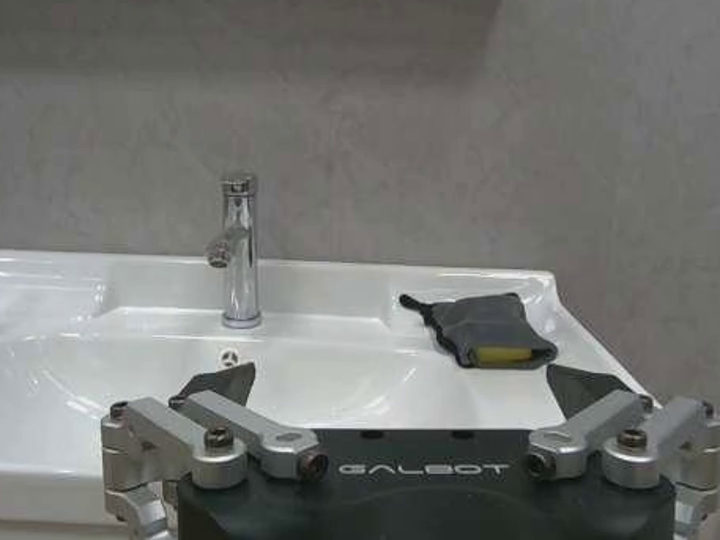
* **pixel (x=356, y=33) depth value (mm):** 776
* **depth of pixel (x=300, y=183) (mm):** 822
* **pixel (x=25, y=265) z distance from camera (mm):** 830
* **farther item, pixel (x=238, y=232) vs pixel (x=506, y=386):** pixel (x=238, y=232)
